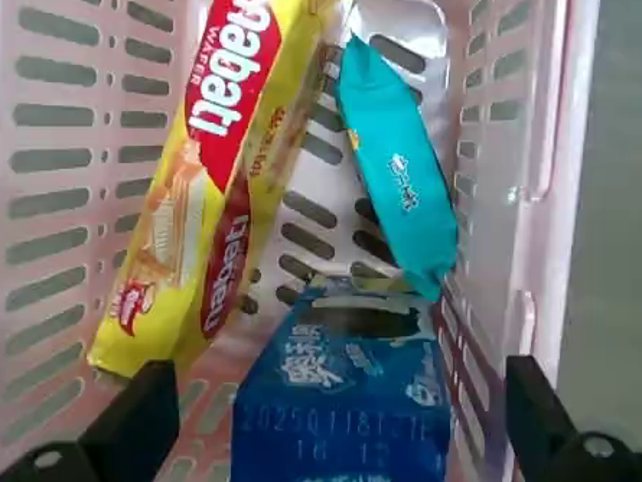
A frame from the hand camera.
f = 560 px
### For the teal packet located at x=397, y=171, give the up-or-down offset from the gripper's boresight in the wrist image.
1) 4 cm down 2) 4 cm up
2) 4 cm up

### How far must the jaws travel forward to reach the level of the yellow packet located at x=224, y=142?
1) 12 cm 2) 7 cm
2) 7 cm

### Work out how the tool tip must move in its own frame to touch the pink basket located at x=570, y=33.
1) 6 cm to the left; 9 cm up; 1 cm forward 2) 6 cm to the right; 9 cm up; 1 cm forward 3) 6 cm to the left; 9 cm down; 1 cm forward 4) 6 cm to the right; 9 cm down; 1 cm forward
2) 6 cm to the right; 9 cm up; 1 cm forward

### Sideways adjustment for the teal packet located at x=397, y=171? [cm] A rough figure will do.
2 cm to the right

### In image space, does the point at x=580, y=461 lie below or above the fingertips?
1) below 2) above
1) below

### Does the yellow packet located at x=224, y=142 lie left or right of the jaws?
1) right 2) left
2) left

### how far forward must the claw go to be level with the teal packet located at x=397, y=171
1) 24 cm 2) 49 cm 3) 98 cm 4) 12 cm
4) 12 cm

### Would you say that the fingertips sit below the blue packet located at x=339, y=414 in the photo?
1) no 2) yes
1) no

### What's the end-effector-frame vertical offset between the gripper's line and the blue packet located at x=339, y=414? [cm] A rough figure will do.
1 cm down

